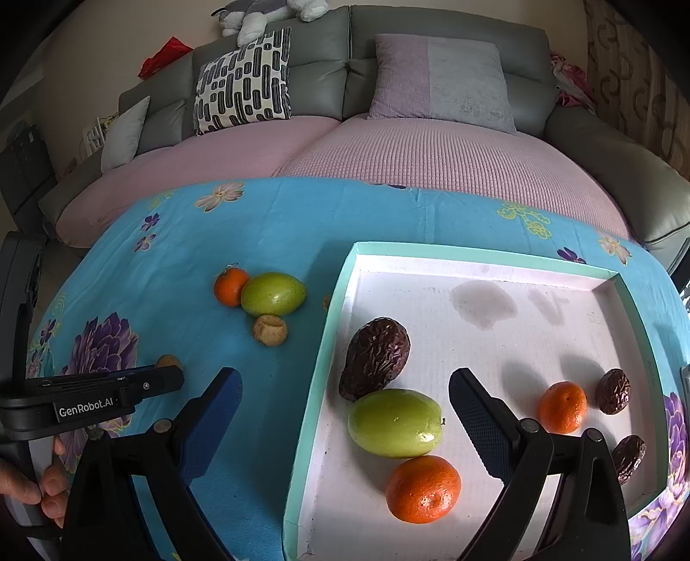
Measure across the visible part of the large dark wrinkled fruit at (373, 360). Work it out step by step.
Actual size ≈ 3.5 cm
Edge pixels: (347, 351), (401, 370)
Size in pixels = √((401 - 347)² + (370 - 351)²) = 57 px
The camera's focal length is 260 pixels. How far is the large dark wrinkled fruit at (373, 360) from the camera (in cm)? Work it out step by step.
Distance = focal length × actual size / size in pixels = 260 × 3.5 / 57 = 16.0 cm
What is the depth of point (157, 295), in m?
0.243
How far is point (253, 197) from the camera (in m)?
0.341
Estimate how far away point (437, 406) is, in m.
0.126
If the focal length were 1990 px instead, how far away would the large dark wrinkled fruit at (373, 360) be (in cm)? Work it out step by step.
Distance = focal length × actual size / size in pixels = 1990 × 3.5 / 57 = 122.2 cm
